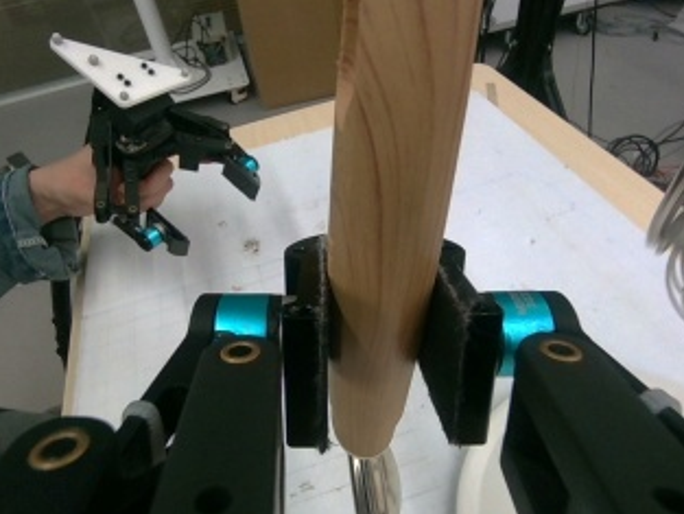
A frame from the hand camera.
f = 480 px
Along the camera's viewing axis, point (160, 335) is 0.40 meters out.
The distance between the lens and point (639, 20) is 2.18 meters.
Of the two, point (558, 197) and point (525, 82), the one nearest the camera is point (558, 197).
